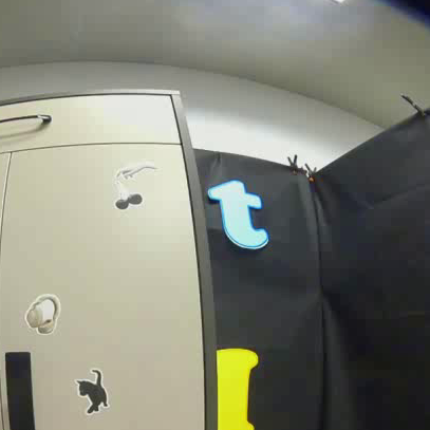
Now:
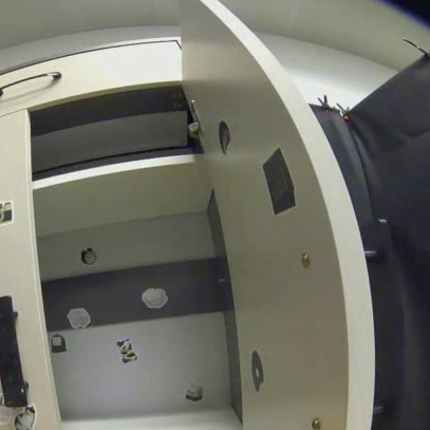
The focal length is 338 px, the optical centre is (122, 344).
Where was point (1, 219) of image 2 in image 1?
out of view
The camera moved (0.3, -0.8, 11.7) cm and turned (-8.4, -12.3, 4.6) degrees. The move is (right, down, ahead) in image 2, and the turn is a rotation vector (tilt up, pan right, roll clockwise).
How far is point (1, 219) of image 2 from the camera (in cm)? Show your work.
In image 1: out of view, so can't triangulate
Estimated depth ~ 30.6 cm
